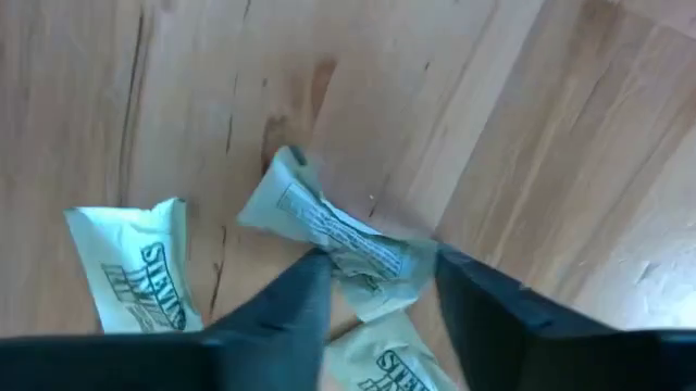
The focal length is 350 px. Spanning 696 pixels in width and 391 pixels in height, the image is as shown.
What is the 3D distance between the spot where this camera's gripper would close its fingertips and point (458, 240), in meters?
0.022

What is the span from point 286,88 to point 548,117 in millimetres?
74

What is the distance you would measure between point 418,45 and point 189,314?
0.348 feet

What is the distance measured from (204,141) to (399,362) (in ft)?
0.307

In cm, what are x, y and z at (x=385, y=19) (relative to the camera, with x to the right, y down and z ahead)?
(0.8, -4.7, 9.3)

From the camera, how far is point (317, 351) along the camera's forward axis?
0.269 feet

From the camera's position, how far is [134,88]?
0.317ft

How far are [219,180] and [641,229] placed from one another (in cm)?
13.1

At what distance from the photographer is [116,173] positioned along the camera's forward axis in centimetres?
10.3

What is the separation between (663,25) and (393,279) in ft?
0.331

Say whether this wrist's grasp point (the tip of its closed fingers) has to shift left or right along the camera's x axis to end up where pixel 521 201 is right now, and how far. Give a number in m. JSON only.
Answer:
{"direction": "right", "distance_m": 0.040}

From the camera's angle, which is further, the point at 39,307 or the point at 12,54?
the point at 39,307

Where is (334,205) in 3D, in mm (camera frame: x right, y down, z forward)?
(-6, 3, 106)

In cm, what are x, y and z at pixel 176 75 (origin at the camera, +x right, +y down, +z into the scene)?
(-4.9, -3.3, 9.6)

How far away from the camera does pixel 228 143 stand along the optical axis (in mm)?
101

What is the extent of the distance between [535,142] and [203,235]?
103mm

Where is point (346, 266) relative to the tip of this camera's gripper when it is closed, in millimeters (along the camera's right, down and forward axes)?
(-13, 2, -5)

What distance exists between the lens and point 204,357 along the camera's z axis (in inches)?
1.38

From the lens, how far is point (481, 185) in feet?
0.345

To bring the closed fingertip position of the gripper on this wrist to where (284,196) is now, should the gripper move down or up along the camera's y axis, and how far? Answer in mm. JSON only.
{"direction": "up", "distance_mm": 19}

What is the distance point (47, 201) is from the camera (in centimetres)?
10.5

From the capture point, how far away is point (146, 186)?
0.341 ft

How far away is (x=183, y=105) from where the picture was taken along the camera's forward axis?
0.098 metres
